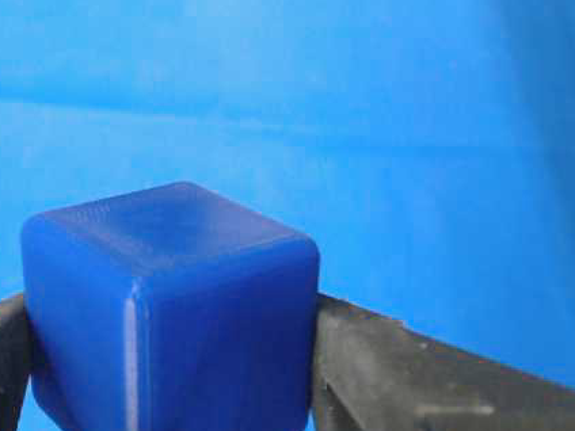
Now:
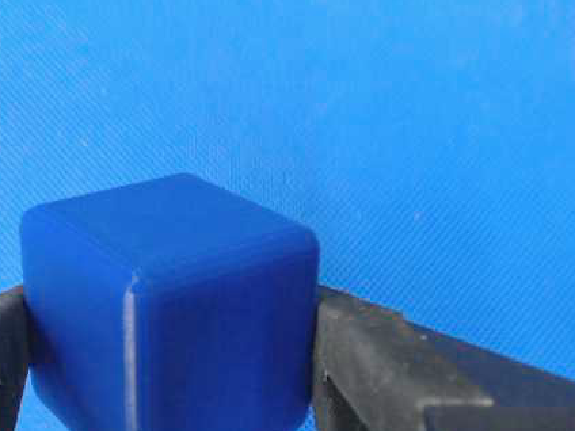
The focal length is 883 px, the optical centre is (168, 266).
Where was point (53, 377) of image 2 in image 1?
moved
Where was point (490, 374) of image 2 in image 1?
on the gripper
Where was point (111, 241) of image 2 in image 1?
moved
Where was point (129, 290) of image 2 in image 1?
moved
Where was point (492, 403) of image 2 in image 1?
on the gripper
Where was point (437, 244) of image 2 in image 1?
hidden
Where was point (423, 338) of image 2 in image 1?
on the gripper
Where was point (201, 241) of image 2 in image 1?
moved
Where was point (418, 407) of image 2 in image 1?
on the gripper
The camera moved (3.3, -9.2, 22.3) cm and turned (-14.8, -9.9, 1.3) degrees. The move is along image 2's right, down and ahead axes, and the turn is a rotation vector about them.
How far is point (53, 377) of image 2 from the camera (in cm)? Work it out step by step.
Match in image 1: it moved, so can't triangulate
Depth ≈ 13.6 cm
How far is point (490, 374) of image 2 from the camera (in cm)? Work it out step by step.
Match in image 1: it moves with the camera, so can't triangulate
Depth ≈ 10.1 cm
